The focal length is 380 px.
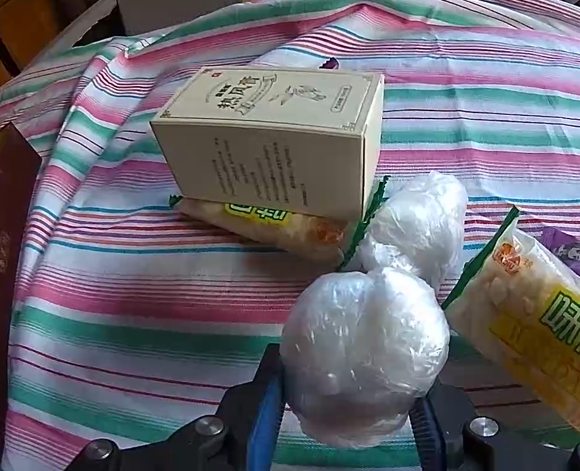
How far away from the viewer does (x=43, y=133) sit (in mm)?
350

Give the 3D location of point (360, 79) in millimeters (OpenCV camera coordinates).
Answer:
(30, -70, 158)

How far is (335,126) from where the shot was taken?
137 millimetres

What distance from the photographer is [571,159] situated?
7.49 inches

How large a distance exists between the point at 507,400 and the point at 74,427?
0.212 metres

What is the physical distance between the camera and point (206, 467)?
0.217ft

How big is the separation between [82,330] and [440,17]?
0.384 metres

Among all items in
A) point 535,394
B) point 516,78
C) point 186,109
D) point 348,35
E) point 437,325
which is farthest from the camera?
point 348,35

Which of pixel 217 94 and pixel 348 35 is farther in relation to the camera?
pixel 348 35

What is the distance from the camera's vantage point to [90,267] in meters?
0.212

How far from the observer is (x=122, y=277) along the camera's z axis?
20.5 centimetres

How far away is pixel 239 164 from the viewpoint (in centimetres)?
16.4

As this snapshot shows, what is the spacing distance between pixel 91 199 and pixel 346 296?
0.214 metres

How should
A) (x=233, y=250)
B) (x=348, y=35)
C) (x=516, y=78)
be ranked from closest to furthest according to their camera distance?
(x=233, y=250) → (x=516, y=78) → (x=348, y=35)

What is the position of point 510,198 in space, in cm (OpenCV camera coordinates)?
(12.1, -2.2, 18.4)

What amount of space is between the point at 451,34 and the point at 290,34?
0.146m

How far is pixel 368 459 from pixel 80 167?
29.7cm

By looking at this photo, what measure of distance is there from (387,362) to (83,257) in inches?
7.98

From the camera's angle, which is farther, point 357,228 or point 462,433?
point 357,228

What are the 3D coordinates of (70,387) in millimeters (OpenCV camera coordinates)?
(-123, 80, 170)

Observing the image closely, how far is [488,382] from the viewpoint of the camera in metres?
0.135

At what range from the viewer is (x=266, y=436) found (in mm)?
80

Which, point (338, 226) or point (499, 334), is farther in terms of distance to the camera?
point (338, 226)
